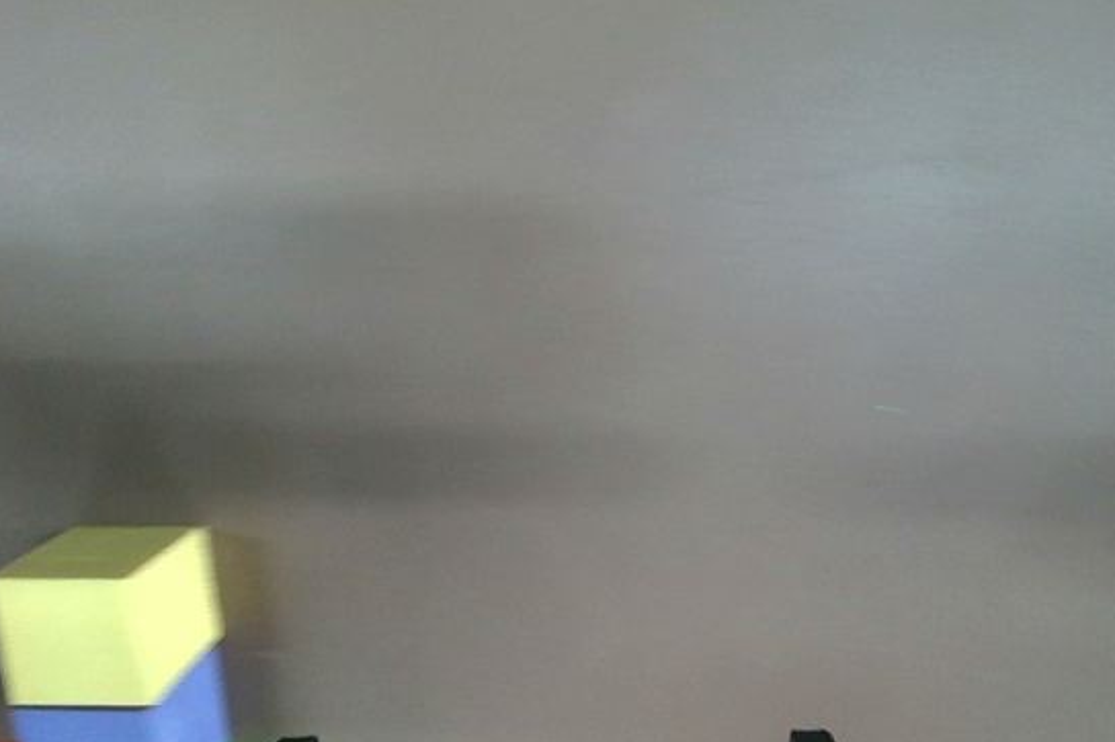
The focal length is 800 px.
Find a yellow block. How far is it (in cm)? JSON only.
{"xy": [105, 613], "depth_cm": 33.0}
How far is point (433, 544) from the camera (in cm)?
38.4
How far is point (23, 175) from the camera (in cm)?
33.5
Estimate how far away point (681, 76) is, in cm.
32.0
